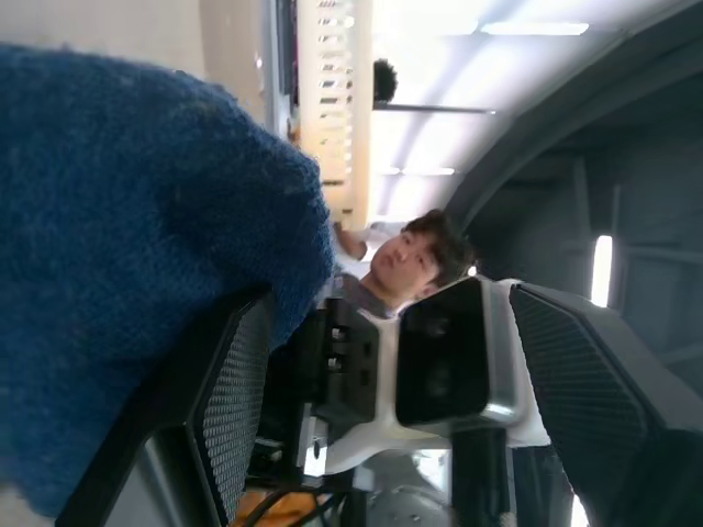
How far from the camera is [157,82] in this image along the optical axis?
0.074m

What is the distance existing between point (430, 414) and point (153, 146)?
109 mm

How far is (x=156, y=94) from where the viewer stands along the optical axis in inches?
2.90

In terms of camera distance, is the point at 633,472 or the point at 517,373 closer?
the point at 633,472

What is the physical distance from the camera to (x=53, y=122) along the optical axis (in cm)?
6.5

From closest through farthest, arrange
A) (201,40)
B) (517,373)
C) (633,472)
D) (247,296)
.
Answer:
(633,472) → (247,296) → (517,373) → (201,40)

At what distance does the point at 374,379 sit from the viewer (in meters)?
0.154

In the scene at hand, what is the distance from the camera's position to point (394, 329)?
166 millimetres

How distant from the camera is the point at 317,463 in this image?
0.138 metres

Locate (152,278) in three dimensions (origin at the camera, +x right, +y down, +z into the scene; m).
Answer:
(-0.036, 0.003, 0.078)

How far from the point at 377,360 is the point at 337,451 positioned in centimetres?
3.4

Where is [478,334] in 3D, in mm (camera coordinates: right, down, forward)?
(37, 21, 127)

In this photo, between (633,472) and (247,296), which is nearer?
(633,472)

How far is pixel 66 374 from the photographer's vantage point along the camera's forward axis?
0.074 m

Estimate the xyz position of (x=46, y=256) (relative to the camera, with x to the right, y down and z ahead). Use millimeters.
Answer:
(-48, -1, 68)

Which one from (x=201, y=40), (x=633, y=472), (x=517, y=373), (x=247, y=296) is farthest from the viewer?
(x=201, y=40)

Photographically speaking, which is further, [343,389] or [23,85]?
[343,389]

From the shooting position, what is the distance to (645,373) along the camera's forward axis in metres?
0.064

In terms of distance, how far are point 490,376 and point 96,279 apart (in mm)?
97

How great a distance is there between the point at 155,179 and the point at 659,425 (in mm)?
88

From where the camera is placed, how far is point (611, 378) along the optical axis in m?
0.064

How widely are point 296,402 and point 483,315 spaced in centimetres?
6.4

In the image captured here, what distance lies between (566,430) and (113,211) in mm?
88
